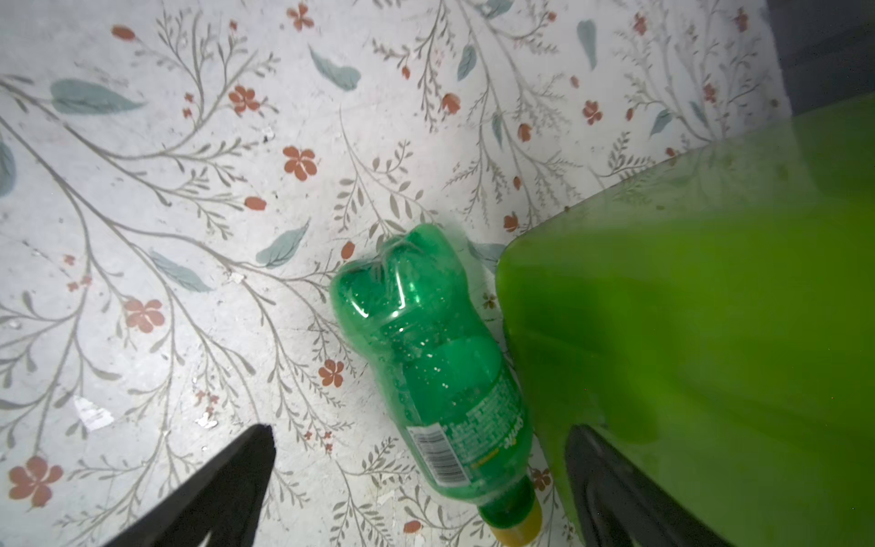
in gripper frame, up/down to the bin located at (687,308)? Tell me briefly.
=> Looks like 37 millimetres up.
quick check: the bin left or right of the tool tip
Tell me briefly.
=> From what I can see, right.
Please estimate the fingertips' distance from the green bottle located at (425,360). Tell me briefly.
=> 32 millimetres, roughly.
